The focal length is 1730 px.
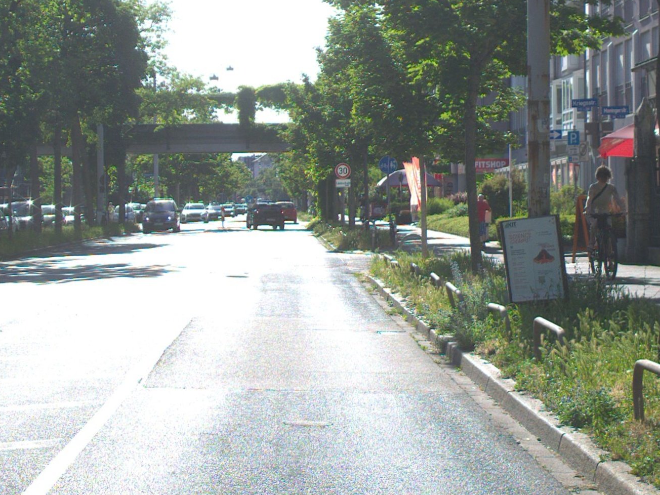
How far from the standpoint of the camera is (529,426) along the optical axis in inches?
494

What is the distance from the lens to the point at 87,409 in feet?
42.7

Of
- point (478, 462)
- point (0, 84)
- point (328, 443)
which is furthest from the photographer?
point (0, 84)

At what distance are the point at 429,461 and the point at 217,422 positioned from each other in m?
2.37

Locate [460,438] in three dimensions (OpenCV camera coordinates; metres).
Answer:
(0.89, 1.30, 11.89)

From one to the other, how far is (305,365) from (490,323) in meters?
2.10

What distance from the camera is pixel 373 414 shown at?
516 inches

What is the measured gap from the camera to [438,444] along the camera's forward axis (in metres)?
11.6

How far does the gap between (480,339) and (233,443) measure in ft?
21.3

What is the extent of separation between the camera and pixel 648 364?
12.3 meters

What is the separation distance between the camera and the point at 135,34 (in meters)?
72.6

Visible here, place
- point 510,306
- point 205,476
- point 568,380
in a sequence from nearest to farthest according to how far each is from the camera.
point 205,476 → point 568,380 → point 510,306

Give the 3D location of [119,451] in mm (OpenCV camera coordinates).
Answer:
(-1338, 1285, 11000)

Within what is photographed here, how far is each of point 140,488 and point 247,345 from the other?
9627mm

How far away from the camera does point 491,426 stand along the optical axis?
1242 cm

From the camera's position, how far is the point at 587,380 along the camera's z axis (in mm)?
11808

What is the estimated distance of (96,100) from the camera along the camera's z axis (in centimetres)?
7265

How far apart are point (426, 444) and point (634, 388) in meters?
1.62

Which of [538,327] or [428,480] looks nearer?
[428,480]

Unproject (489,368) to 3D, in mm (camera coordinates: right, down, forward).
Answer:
(1449, 1091, 15839)

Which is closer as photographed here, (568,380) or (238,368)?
(568,380)

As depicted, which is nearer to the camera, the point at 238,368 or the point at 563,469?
the point at 563,469

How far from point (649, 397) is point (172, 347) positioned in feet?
29.2
